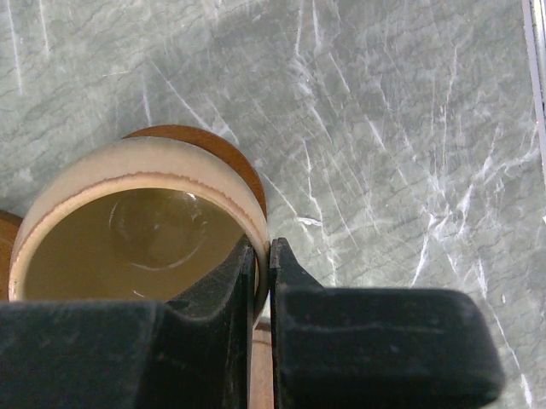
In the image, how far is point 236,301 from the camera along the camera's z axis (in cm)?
8.7

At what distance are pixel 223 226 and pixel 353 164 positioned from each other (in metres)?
0.092

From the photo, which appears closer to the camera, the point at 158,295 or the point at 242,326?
the point at 242,326

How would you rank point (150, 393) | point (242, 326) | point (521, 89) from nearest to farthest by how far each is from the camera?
point (150, 393), point (242, 326), point (521, 89)

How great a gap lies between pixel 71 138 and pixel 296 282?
6.99 inches

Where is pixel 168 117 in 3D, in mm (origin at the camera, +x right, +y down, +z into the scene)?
(-67, -51, 201)

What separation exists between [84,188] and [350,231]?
164 mm

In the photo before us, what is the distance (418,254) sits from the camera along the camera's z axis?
0.235 meters

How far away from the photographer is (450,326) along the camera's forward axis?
3.2 centimetres

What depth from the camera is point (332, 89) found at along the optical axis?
0.681 ft

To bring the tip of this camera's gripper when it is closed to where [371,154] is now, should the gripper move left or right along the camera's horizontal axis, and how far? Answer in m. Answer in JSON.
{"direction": "right", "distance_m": 0.063}

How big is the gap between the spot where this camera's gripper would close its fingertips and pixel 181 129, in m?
0.090

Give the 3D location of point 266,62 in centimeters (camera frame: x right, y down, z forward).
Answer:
(-0.8, -8.4, 20.1)

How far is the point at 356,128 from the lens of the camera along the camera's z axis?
8.41 inches

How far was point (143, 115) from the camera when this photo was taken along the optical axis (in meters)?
0.199

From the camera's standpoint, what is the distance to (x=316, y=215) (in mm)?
222

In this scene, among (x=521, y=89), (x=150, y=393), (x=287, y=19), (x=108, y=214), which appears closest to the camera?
(x=150, y=393)

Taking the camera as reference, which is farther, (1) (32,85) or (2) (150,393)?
(1) (32,85)

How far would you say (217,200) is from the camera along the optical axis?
4.71 inches

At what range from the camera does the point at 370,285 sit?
0.236m

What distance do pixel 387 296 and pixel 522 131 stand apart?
25.2 centimetres

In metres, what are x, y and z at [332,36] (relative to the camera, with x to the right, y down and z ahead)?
(0.032, -0.100, 0.201)

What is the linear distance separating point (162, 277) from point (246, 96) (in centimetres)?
11.8

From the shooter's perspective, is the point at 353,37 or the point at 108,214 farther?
the point at 353,37

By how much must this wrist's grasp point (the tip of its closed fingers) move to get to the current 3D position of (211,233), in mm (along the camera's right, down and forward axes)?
(-38, 2, 52)

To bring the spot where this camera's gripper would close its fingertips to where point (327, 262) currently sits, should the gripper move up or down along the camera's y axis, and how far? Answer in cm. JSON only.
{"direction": "down", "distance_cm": 2.4}

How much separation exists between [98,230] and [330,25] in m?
0.174
